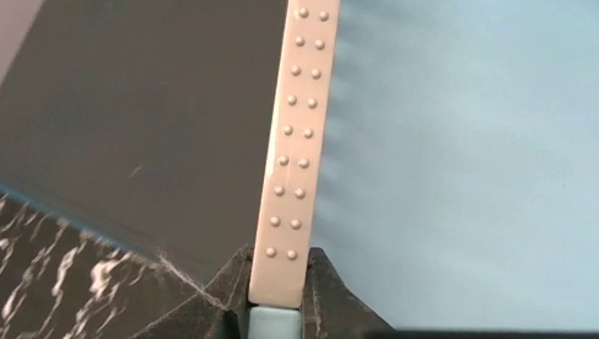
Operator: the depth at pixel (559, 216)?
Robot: 20.4 cm
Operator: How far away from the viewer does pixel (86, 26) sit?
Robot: 63.2 cm
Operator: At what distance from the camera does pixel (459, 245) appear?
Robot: 19.2 cm
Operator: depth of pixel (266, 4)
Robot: 54.2 cm
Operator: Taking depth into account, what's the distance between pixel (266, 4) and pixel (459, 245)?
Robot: 41.0 cm
